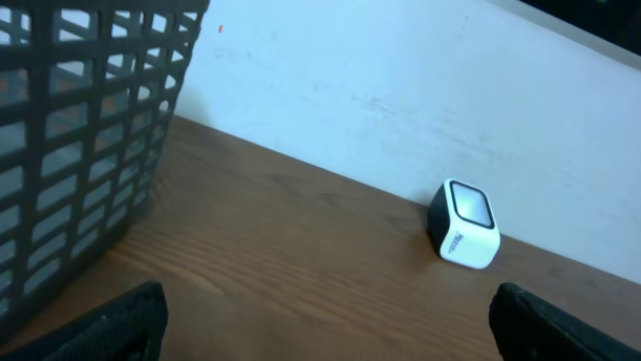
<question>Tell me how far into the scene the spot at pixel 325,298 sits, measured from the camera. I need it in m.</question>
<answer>About 0.362 m.</answer>
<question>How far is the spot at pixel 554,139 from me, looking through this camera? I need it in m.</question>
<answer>The depth is 0.584 m.</answer>
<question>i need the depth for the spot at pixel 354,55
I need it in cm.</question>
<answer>Roughly 54.2 cm.</answer>
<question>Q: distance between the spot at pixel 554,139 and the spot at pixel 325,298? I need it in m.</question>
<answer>Best guess: 0.502 m.</answer>
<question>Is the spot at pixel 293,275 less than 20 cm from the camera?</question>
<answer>No.</answer>
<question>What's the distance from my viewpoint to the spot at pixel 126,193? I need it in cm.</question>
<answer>28.3 cm.</answer>
